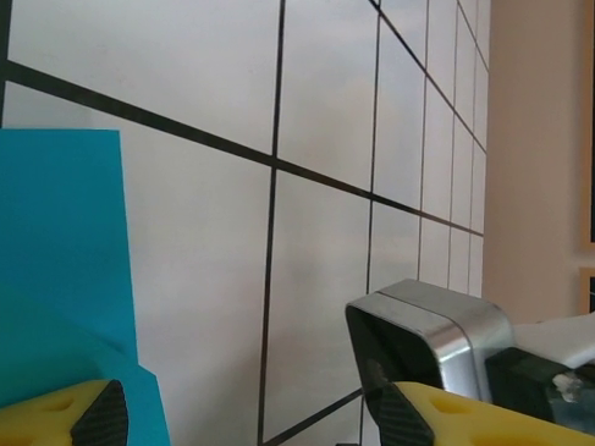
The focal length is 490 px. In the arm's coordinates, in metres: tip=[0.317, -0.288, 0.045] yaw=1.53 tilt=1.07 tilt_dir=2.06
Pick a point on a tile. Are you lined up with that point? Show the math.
Tile: at (187, 53)
Where the gripper would land if lowered straight down: (156, 381)
Offset right in the picture ≈ 0.023 m
Offset up in the picture ≈ 0.082 m
Picture right, in the arm's axes = (cos(yaw), sin(yaw)) = (cos(1.53), sin(1.53)) = (0.041, 0.999)
Picture up, in the arm's axes = (-sin(yaw), cos(yaw)) = (-0.999, 0.041)
Move = offset right × picture right + offset up × picture up = 0.023 × (0.041, 0.999) + 0.082 × (-0.999, 0.041) = (-0.081, 0.026) m
New position = tip + move = (0.317, -0.288) + (-0.081, 0.026) = (0.236, -0.262) m
Length of the move = √((-0.081)² + 0.026²) = 0.085 m
Lined up (within 0.02 m)? 0.085 ≥ 0.02, so no
